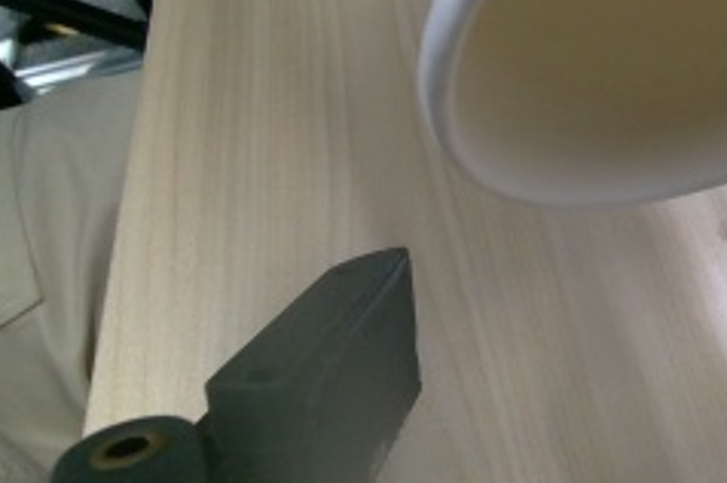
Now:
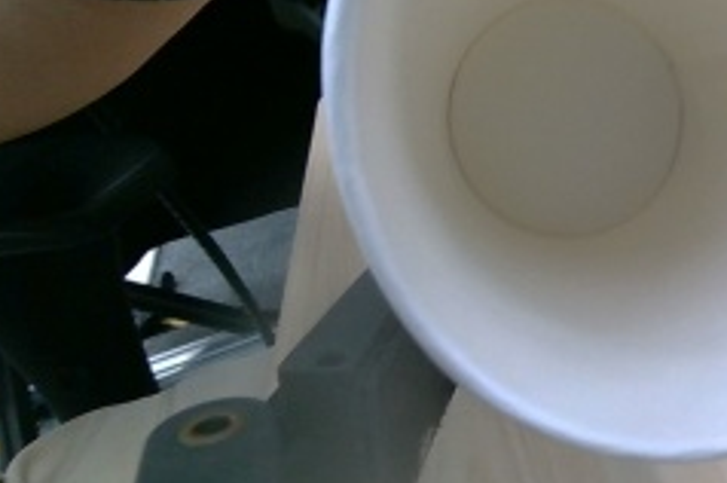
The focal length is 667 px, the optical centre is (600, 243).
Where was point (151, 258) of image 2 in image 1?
out of view
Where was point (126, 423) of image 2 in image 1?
out of view
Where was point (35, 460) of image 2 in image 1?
out of view
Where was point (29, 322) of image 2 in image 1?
out of view
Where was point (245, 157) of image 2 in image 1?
out of view
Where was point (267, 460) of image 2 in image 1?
on the gripper
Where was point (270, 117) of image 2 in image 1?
out of view
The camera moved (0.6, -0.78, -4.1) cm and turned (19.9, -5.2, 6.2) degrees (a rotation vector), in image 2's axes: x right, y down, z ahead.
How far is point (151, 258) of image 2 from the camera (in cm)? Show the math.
In image 1: out of view, so can't triangulate
Estimated depth: about 152.5 cm
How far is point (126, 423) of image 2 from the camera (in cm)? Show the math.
In image 1: out of view, so can't triangulate
Estimated depth: about 31.9 cm
